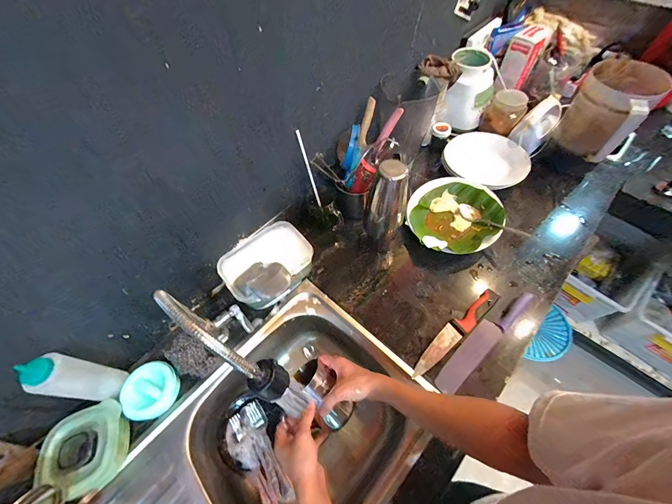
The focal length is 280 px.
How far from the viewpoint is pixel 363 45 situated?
2.084ft

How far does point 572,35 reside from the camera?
0.955 meters

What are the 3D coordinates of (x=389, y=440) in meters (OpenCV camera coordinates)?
(0.114, 0.405, 0.609)

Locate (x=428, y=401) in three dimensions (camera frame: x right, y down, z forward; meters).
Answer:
(0.149, 0.241, 0.456)

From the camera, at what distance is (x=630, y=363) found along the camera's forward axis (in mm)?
1186

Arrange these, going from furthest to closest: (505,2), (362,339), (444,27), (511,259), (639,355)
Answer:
1. (639,355)
2. (505,2)
3. (444,27)
4. (511,259)
5. (362,339)

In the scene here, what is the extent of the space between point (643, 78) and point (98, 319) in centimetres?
131.1

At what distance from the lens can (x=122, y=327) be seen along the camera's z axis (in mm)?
553

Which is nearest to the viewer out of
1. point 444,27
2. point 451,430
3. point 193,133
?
point 451,430

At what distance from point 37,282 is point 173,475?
39.2 cm

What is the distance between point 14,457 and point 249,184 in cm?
64.7

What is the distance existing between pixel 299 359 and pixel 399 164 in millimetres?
514

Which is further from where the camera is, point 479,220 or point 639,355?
point 639,355

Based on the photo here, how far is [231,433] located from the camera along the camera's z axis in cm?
61.9

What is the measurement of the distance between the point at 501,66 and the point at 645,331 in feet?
3.639

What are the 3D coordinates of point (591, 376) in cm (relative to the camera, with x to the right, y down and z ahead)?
(113.5, 55.3, 125.9)

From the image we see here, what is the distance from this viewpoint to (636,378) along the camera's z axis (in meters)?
1.179

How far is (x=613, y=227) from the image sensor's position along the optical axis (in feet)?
3.700

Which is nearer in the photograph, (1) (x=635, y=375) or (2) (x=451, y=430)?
(2) (x=451, y=430)

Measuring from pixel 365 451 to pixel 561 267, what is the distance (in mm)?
627

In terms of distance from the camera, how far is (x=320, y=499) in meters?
0.402

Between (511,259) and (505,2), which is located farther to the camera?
(505,2)

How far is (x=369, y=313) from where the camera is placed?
2.108 ft
